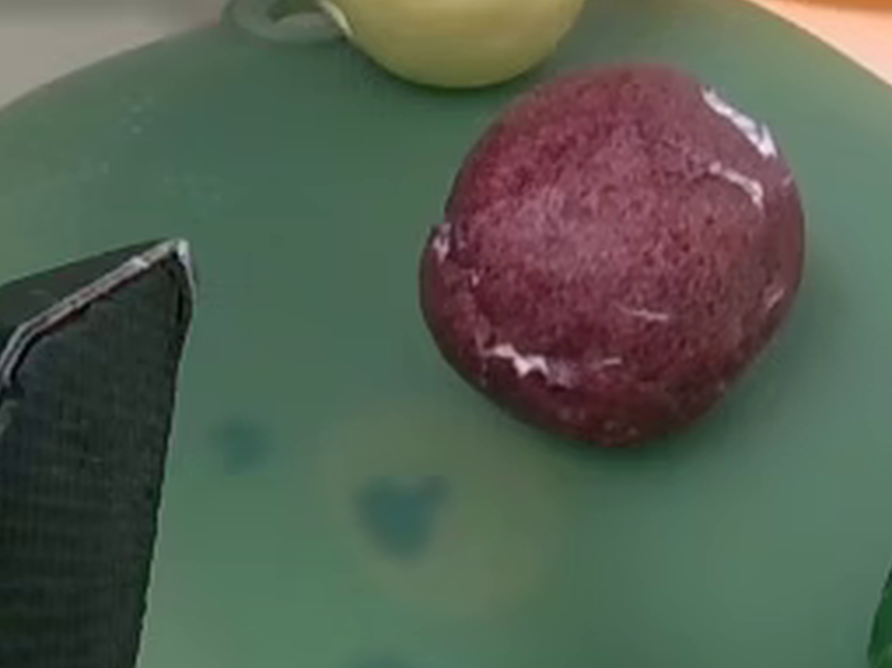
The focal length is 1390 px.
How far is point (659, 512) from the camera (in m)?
0.22
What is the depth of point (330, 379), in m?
0.24
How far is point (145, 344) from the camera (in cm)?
9.0
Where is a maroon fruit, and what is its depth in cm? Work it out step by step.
Pixel: (613, 257)
Opposite edges: (504, 407), (722, 102)
Size in pixels = sqrt((722 - 504)**2 + (407 - 102)**2) = 375 px
Physical size ~ 5.9 cm
Depth = focal length * physical size / size in pixels = 1390 * 5.9 / 375 = 21.9 cm
